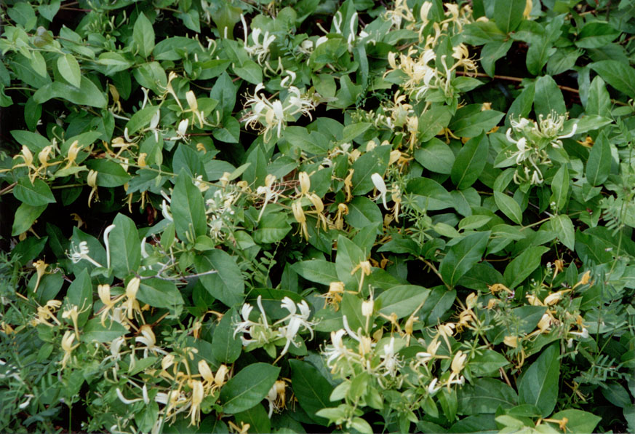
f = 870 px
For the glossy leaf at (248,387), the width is 26 mm.
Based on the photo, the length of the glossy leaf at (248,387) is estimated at 48 mm.
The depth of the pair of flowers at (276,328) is 655 mm.
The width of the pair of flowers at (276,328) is 59 mm.
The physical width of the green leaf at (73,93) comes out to 25 mm.
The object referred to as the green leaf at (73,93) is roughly 63 mm long.
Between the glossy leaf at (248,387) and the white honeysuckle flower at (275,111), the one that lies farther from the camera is the white honeysuckle flower.
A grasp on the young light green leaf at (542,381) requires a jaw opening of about 26 mm.
